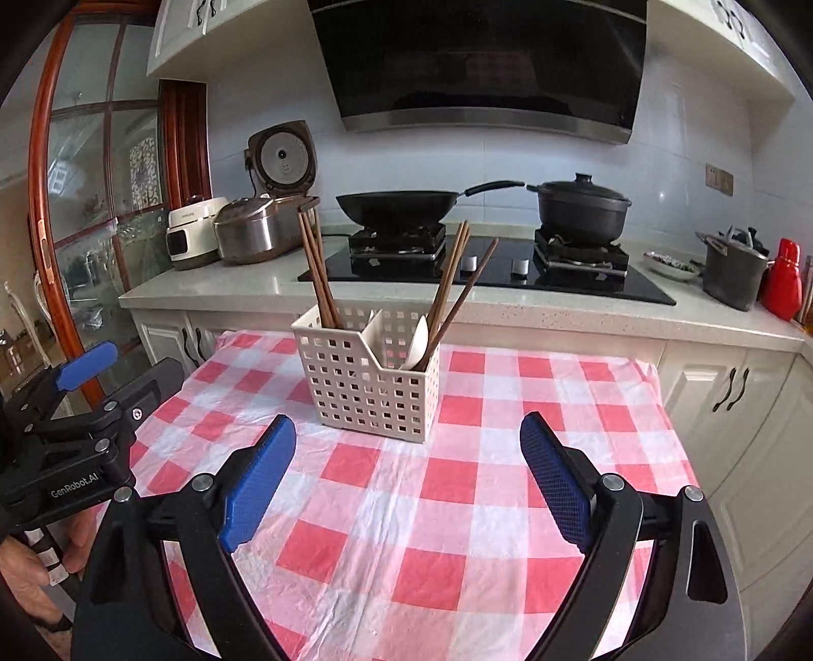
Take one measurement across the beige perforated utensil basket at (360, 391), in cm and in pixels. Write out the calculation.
Physical span ≈ 15.7 cm
Edges: (362, 431), (366, 302)
Apparent span = √((366 − 362)² + (431 − 302)²) = 129 px
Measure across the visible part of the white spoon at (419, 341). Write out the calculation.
Physical span ≈ 5.2 cm
Edges: (408, 369), (427, 323)
Apparent span = √((427 − 408)² + (369 − 323)²) = 50 px
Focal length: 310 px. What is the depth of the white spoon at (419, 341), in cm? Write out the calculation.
Depth = focal length × physical span ÷ apparent span = 310 × 5.2 ÷ 50 = 32.2 cm
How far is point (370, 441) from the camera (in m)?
0.366
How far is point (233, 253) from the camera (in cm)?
78.7
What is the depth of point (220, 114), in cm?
92.9
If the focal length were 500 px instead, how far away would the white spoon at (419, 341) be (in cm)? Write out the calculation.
Depth = focal length × physical span ÷ apparent span = 500 × 5.2 ÷ 50 = 52.0 cm
